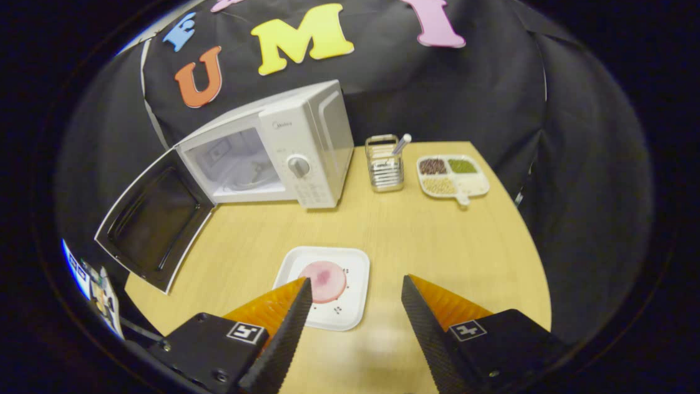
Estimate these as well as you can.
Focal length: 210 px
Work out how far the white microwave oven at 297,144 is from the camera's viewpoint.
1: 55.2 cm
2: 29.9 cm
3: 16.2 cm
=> 2
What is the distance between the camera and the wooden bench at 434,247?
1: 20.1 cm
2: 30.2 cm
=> 2
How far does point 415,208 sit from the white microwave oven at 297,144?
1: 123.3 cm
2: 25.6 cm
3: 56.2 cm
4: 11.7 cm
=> 2
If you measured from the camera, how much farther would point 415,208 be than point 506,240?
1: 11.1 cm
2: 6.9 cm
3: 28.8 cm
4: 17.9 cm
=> 1
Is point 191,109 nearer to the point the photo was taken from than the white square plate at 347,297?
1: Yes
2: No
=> 2
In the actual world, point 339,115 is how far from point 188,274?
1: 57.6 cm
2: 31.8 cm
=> 1
